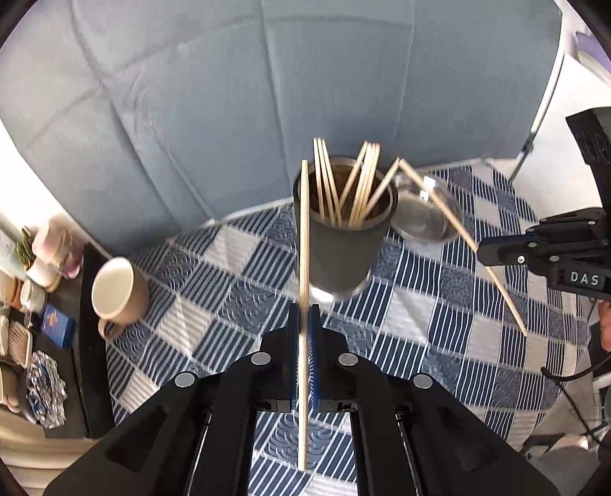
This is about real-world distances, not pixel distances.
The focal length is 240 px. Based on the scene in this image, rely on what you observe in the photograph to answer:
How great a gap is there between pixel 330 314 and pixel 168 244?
1.019 ft

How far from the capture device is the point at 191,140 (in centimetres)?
27.2

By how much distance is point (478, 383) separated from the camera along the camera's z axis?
0.252 meters

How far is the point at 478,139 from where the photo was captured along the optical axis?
43.6 cm

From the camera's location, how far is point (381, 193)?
9.96 inches

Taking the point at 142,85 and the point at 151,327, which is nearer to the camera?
the point at 142,85

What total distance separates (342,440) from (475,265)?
1.168 feet

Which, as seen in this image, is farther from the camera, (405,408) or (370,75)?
(370,75)

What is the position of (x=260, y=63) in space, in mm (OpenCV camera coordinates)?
(-51, -215, 218)

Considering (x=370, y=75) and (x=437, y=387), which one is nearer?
(x=437, y=387)

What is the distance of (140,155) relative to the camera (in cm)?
25.5

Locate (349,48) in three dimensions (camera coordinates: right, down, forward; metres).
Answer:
(0.057, -0.252, 0.226)

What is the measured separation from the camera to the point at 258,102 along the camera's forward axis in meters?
0.262

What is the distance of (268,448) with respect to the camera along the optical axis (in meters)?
0.228

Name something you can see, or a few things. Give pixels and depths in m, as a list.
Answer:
- thin pale wooden chopstick (304, 240): 0.137 m

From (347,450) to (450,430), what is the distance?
275 millimetres

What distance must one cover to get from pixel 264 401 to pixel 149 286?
0.388 m

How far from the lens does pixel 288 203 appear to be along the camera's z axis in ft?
1.427
